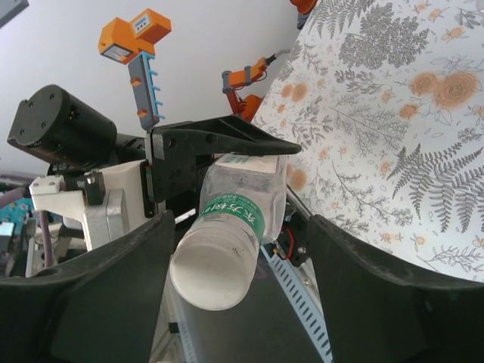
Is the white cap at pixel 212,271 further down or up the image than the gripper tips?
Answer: down
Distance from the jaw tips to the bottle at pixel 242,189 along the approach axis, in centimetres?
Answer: 3.6 centimeters
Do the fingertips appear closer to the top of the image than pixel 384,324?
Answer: yes
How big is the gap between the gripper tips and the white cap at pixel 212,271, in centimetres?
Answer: 2.9 centimeters
